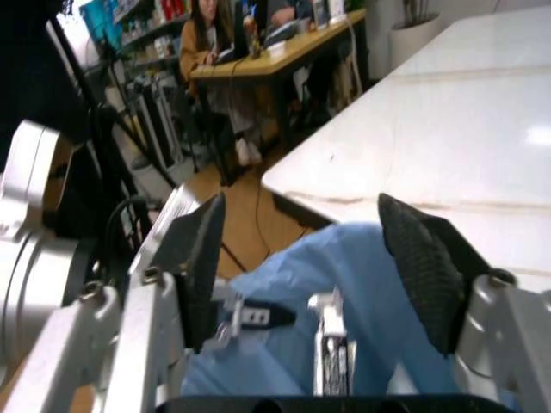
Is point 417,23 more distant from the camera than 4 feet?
Yes.
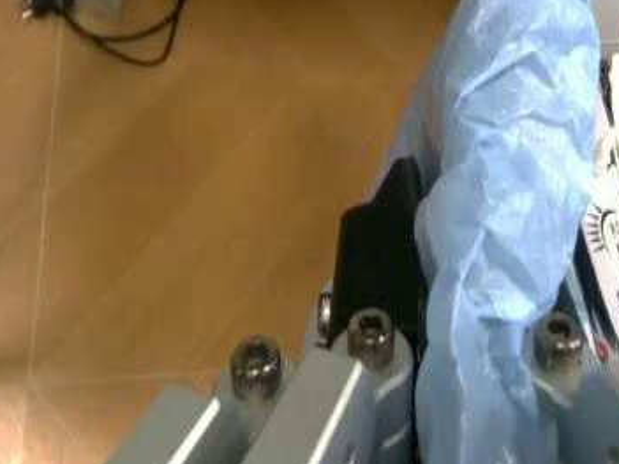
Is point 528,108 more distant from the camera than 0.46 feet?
No.
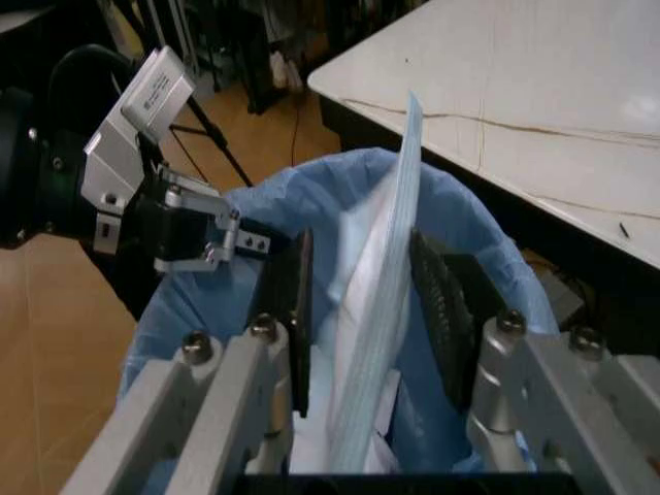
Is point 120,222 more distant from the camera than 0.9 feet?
No.
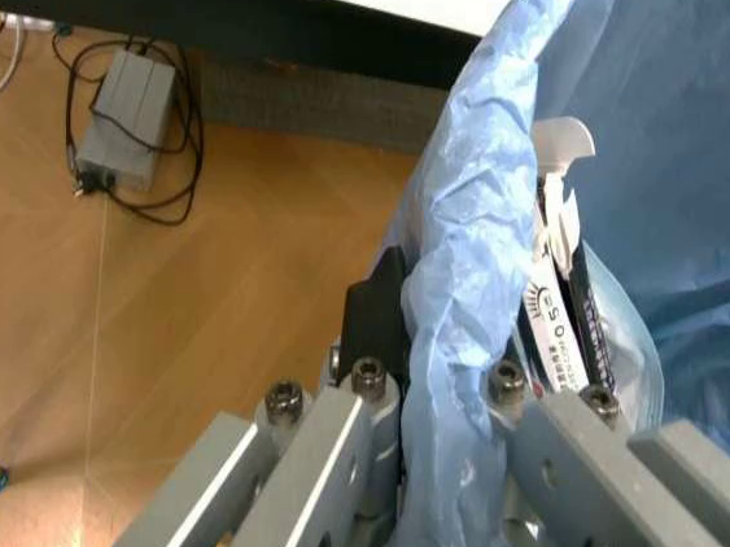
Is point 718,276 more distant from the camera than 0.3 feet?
Yes.
